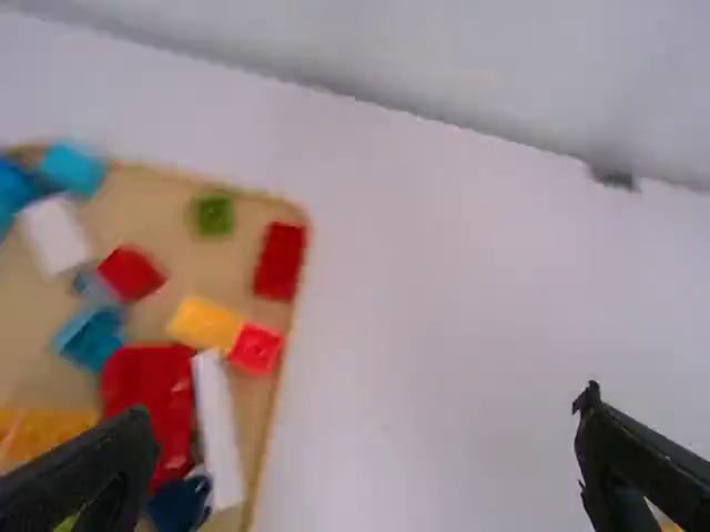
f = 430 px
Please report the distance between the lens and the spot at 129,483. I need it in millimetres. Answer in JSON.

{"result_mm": 84}

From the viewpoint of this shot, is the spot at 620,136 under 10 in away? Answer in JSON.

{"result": false}

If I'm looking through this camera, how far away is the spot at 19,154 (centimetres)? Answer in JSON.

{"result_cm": 38}

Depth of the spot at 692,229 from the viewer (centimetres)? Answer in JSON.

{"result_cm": 52}

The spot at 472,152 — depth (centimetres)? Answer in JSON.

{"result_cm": 50}

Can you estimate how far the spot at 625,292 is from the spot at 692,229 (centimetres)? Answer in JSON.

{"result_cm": 16}

